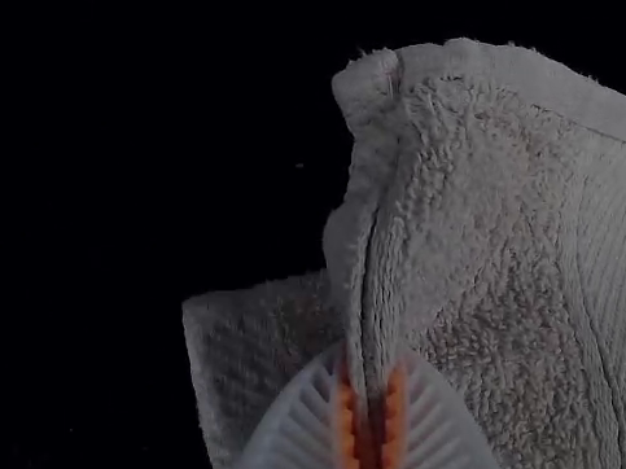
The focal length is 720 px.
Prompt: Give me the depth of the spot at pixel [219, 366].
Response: It's roughly 7.0 in from the lens.

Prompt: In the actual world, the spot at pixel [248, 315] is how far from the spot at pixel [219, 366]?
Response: Around 0.6 in, point to point.

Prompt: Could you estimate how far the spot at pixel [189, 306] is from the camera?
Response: 7.1 in.

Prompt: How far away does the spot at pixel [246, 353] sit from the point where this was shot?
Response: Estimated at 7.0 in.

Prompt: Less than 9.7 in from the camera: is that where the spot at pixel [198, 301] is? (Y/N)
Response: Y

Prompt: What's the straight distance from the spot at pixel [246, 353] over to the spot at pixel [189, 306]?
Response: About 0.7 in, straight-line.

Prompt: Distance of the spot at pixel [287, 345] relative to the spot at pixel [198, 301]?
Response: It comes to 1.0 in.

